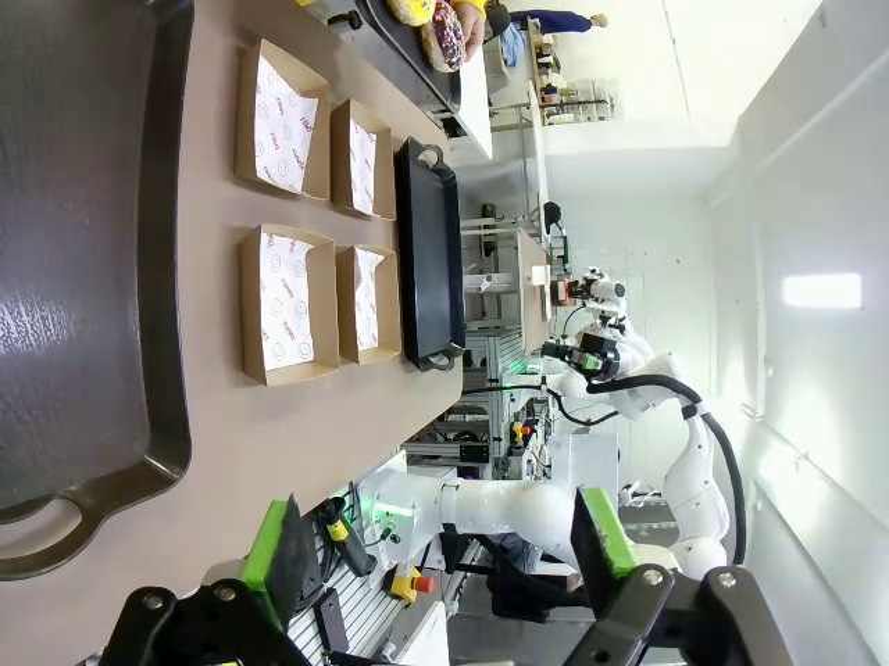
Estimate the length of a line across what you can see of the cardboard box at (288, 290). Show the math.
True span ≈ 15.7 cm
Edge pixels: (286, 227), (292, 382)
Span in pixels = √((292 − 286)² + (382 − 227)²) = 155 px
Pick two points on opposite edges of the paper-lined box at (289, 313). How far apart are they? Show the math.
True span ≈ 15.7 cm
Edge pixels: (287, 227), (291, 382)
Span in pixels = √((291 − 287)² + (382 − 227)²) = 155 px
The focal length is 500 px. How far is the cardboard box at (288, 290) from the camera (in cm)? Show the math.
Distance from the camera = focal length × true span / span in pixels = 500 × 15.7 / 155 = 50.6 cm
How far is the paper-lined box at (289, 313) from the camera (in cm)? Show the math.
Distance from the camera = focal length × true span / span in pixels = 500 × 15.7 / 155 = 50.6 cm
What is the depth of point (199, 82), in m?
0.36
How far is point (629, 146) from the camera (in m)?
4.07
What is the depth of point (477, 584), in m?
3.97
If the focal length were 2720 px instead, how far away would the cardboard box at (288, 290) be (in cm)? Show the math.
Distance from the camera = focal length × true span / span in pixels = 2720 × 15.7 / 155 = 275.5 cm
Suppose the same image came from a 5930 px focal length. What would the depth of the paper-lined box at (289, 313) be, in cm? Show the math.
Distance from the camera = focal length × true span / span in pixels = 5930 × 15.7 / 155 = 600.7 cm
